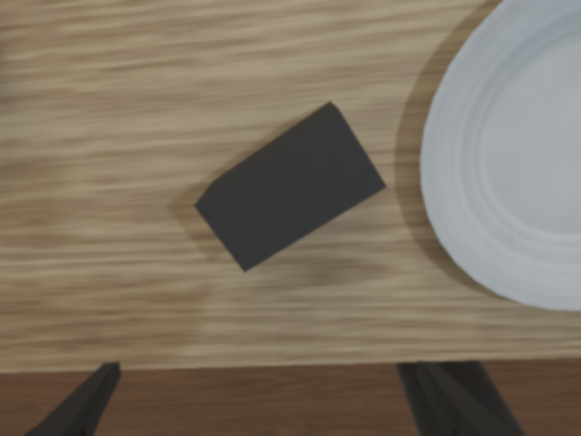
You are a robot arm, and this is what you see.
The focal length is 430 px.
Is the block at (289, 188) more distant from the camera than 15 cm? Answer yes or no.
Yes.
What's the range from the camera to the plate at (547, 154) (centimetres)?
27.9
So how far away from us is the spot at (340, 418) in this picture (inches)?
57.3
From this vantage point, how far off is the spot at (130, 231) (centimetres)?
30.4
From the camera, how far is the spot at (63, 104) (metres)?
0.275
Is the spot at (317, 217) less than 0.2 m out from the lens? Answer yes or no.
No.
